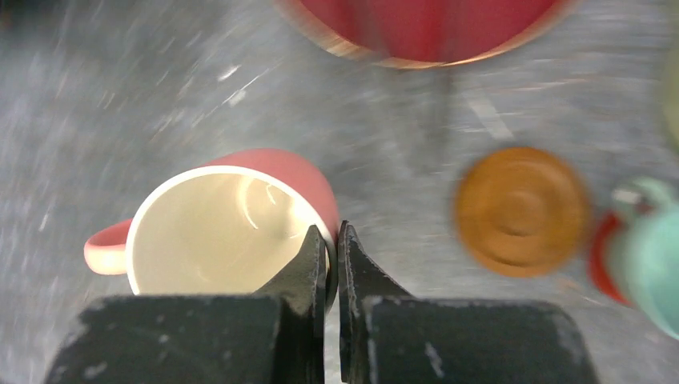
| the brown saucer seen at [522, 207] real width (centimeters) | 11.0 |
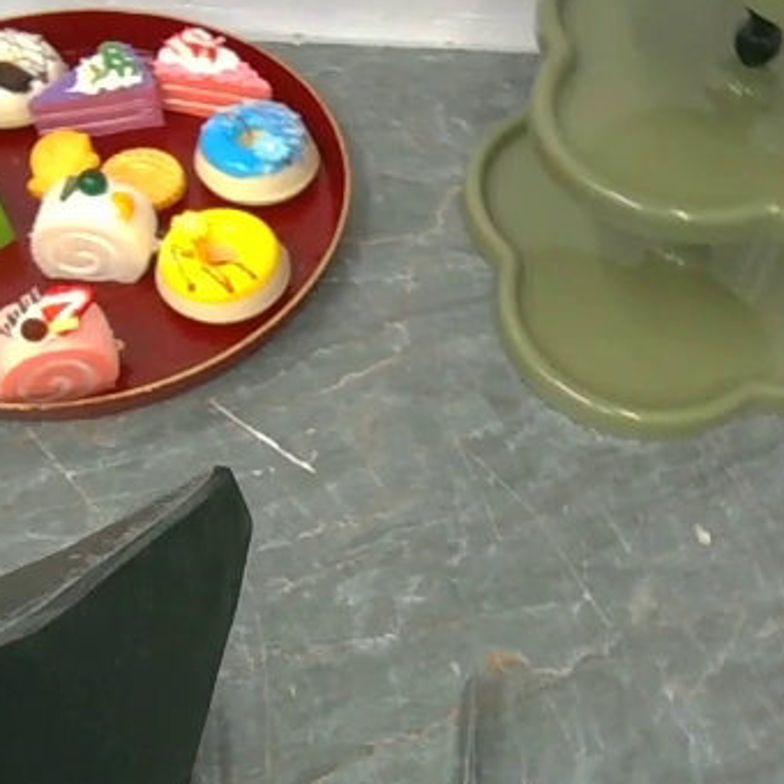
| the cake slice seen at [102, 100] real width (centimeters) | 4.3 |
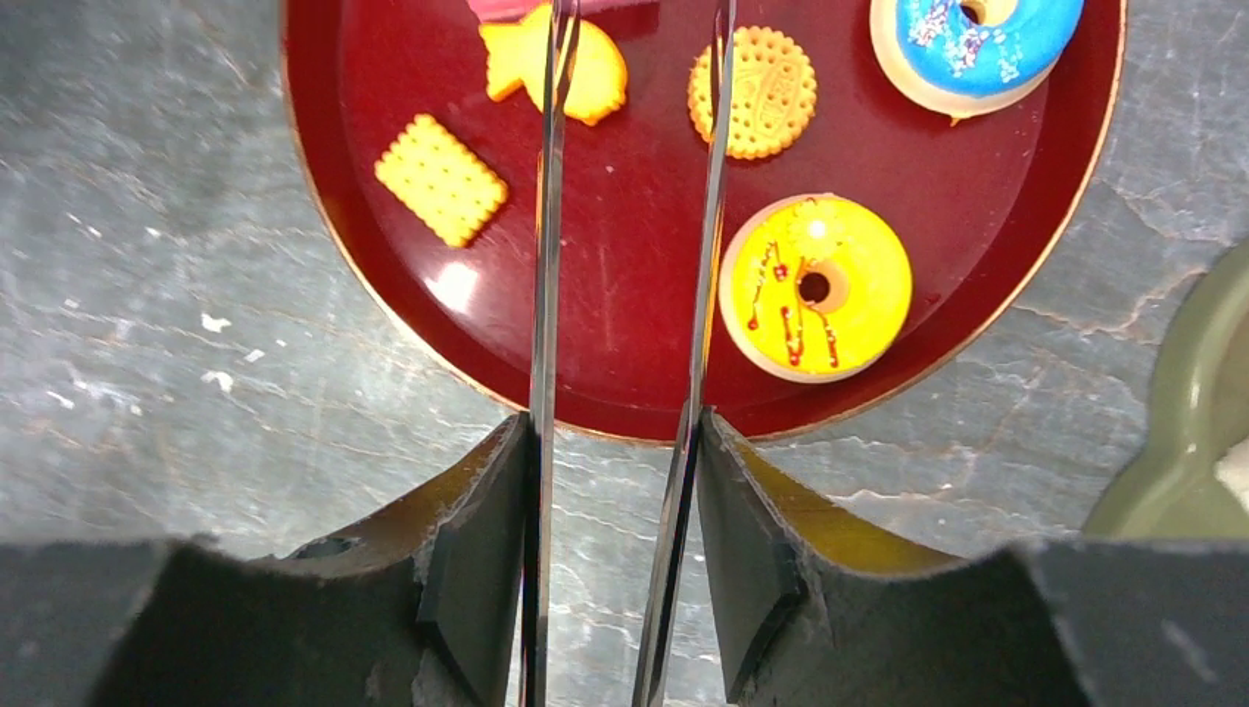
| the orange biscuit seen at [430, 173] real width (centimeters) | 3.2 |
